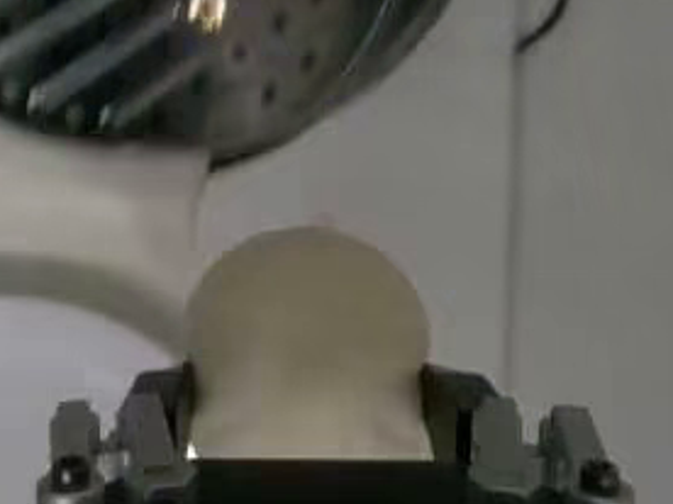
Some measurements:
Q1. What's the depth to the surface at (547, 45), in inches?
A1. 23.2 inches, roughly.

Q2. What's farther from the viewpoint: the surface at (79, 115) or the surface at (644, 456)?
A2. The surface at (644, 456), it's more distant.

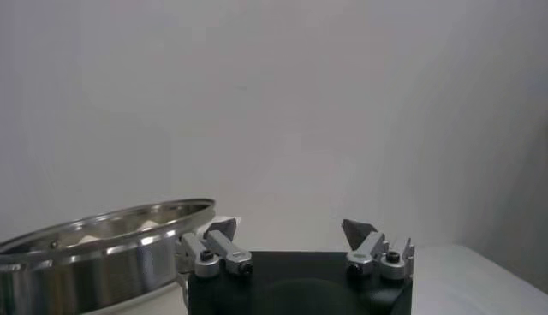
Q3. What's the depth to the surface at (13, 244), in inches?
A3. 16.0 inches, roughly.

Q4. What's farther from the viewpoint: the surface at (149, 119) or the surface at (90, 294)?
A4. The surface at (149, 119), it's more distant.

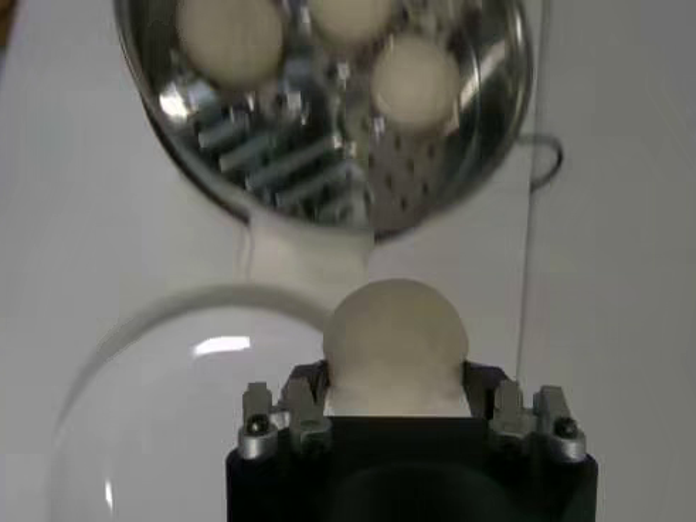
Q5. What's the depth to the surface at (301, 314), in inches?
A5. 20.0 inches, roughly.

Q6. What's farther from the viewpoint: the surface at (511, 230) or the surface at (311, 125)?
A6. The surface at (511, 230), it's more distant.

